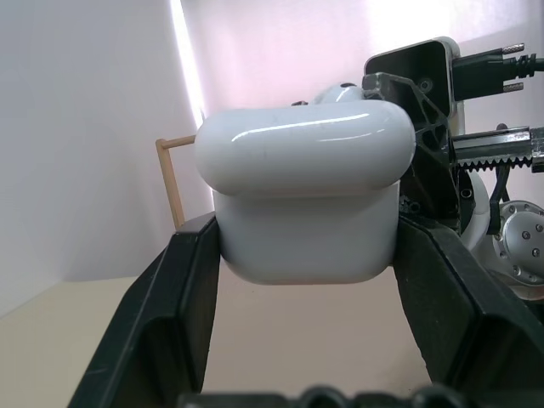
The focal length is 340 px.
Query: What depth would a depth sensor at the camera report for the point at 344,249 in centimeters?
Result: ~8.6 centimetres.
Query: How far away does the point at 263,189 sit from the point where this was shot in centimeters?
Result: ~7.6 centimetres.
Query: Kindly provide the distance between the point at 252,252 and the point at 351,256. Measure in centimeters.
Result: ~2.6 centimetres.
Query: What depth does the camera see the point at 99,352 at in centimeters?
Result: ~6.0 centimetres.
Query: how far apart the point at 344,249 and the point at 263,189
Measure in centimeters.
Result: ~2.7 centimetres.
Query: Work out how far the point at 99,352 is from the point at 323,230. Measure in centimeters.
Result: ~5.5 centimetres.
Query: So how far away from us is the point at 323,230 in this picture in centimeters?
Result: ~8.5 centimetres.
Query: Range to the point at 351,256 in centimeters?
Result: ~8.6 centimetres.
